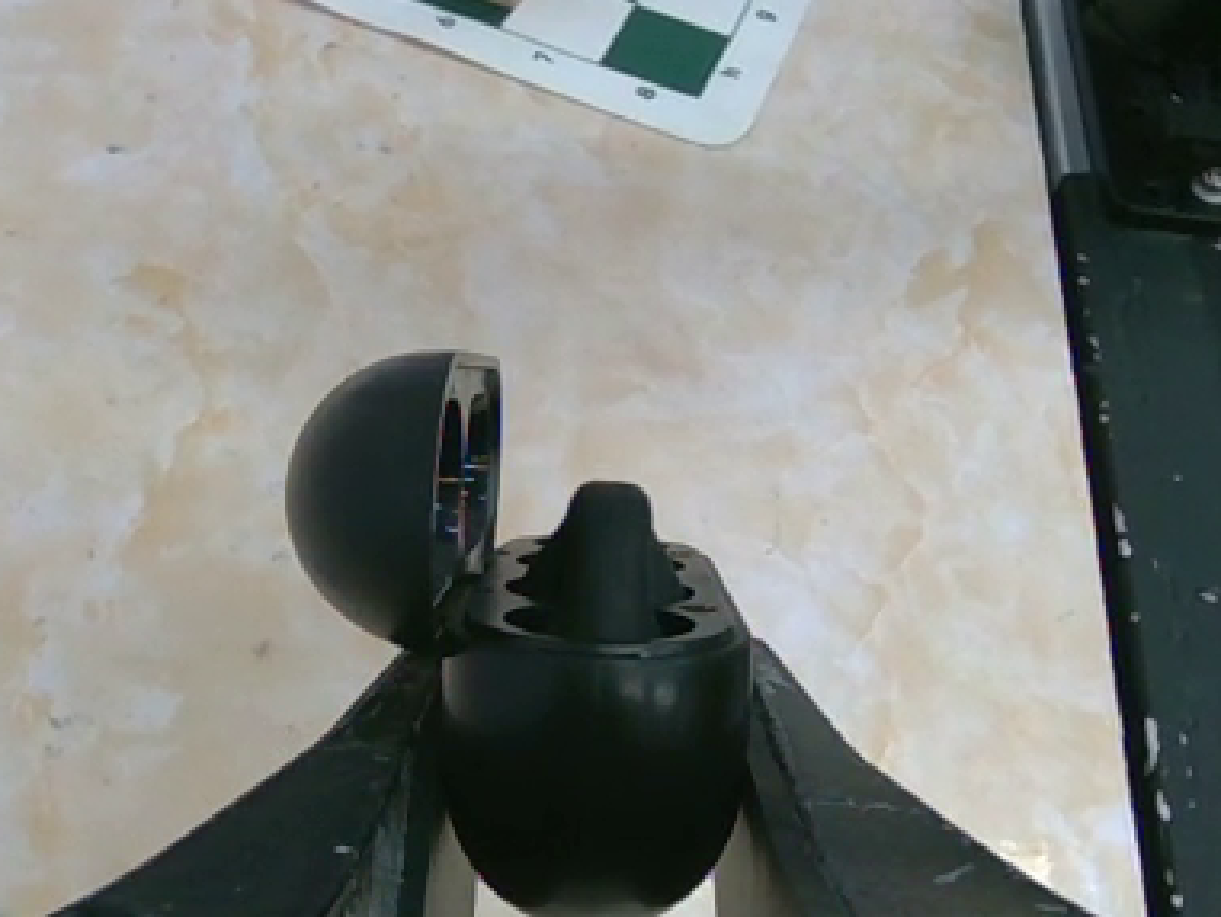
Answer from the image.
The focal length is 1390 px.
Tell me how far it is between the black charging case at column 594, row 755 and the dark stub at column 607, row 553. Answer in a sentence.
Answer:
They're about 1.7 cm apart.
What depth does the camera see the dark stub at? Answer in a sentence.
Answer:
Its depth is about 10.9 cm.
Estimate the dark stub's real width, not how big it looks in the image. Answer in a sentence.
Answer:
My estimate is 1.2 cm.
